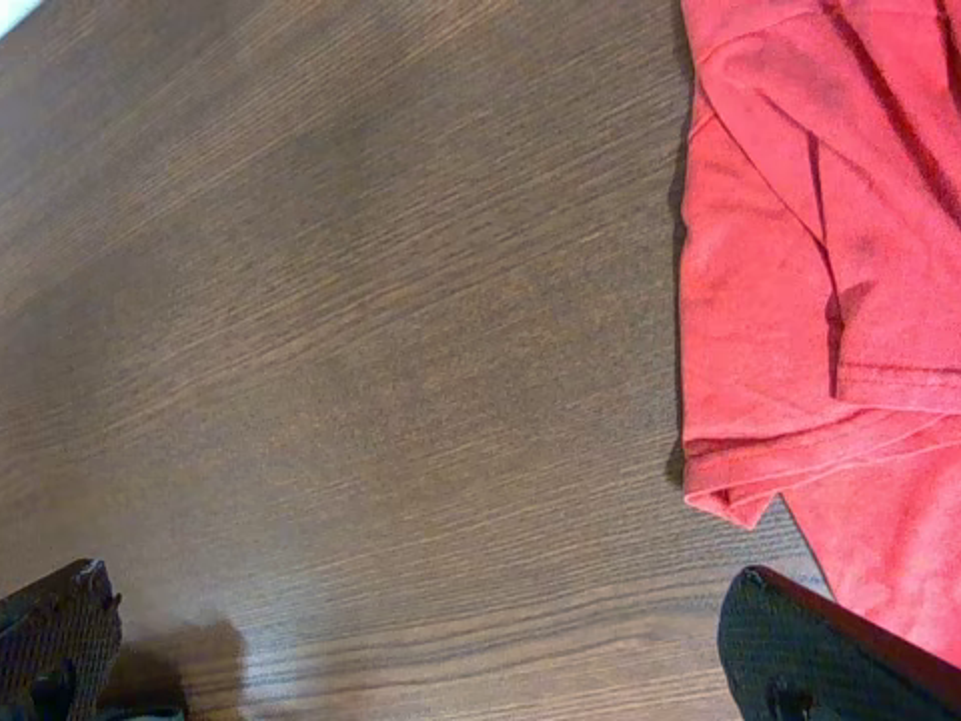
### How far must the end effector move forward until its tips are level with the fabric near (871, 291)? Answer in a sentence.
Projected onto the approach axis, the distance from the fingertips to the fabric comes to 14.8 centimetres.

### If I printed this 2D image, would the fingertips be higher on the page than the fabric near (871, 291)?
No.

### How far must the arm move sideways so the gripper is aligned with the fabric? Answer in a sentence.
In the left-right direction, the fabric is displaced from the claw by 16.0 centimetres right.

